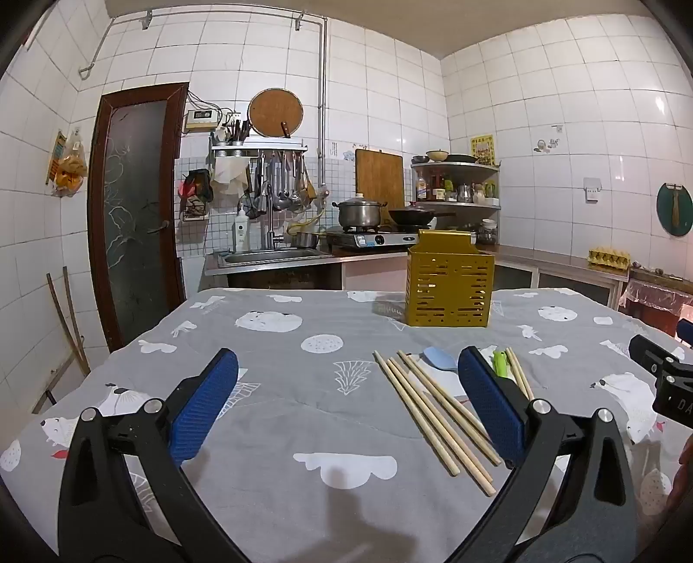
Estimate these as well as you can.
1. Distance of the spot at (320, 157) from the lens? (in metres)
Roughly 1.677 m.
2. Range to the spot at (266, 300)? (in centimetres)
Roughly 56.5 cm.
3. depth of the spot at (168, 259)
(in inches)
Roughly 53.3 in.
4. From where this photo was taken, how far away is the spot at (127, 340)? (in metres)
Roughly 1.276 m.
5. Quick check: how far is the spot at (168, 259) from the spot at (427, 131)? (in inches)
Roughly 90.7 in.
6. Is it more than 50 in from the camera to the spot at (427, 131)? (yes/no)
Yes.
